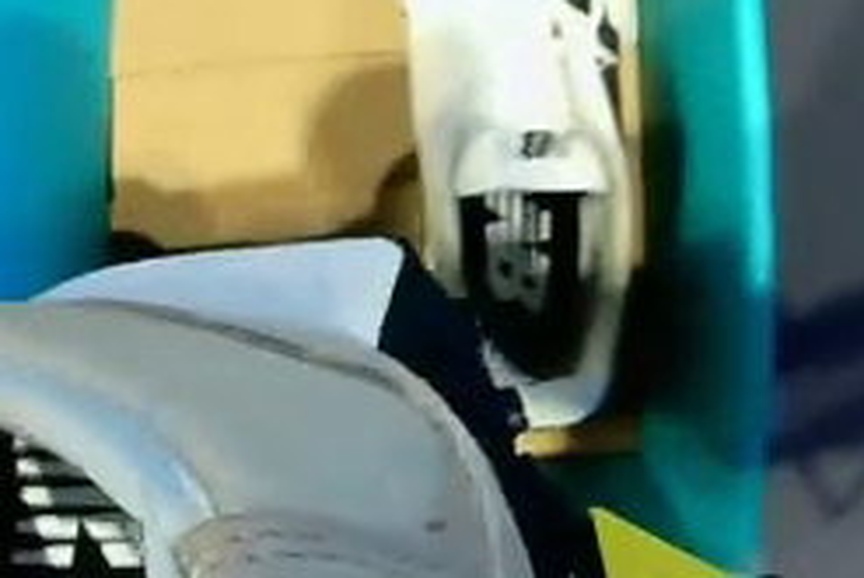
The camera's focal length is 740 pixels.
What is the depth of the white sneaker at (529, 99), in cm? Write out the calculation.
Real size ~ 7.5 cm
Edge pixels: (414, 97), (617, 101)
Size in pixels = sqrt((617 - 414)**2 + (101 - 97)**2) = 203 px
Depth = focal length * real size / size in pixels = 740 * 7.5 / 203 = 27.3 cm
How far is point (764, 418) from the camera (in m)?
0.242
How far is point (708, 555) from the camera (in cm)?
27.1
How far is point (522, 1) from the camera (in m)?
0.270
